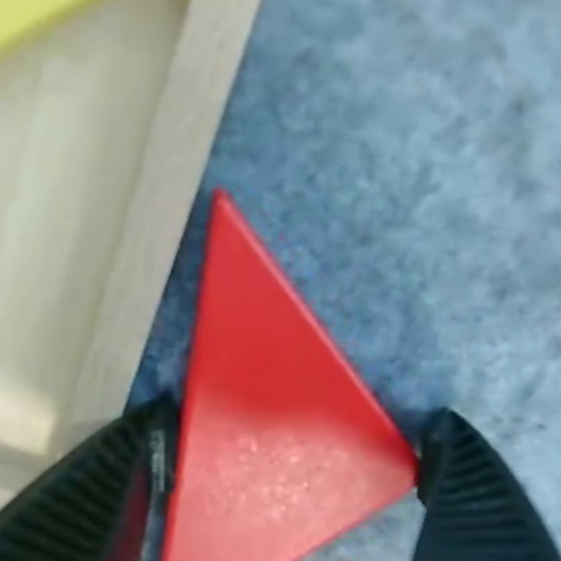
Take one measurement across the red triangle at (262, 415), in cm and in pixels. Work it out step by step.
Real span: about 4.0 cm
Opposite edges: (185, 405), (399, 435)
Apparent span = sqrt((399 - 185)^2 + (435 - 405)^2) = 216 px
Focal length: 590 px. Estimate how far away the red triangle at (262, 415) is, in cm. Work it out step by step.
Depth = focal length * real span / apparent span = 590 * 4.0 / 216 = 10.9 cm
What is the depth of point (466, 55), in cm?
9.8
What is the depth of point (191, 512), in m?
0.115
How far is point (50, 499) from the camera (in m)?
0.090
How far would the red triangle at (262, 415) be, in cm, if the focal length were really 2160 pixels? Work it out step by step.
Depth = focal length * real span / apparent span = 2160 * 4.0 / 216 = 40.0 cm
